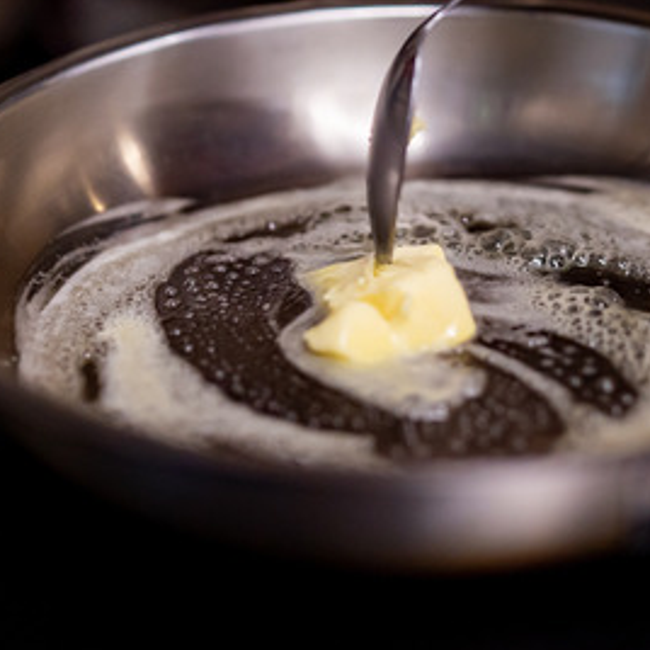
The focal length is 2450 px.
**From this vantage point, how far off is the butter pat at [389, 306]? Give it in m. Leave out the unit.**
0.565

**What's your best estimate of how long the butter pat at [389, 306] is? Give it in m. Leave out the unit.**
0.038

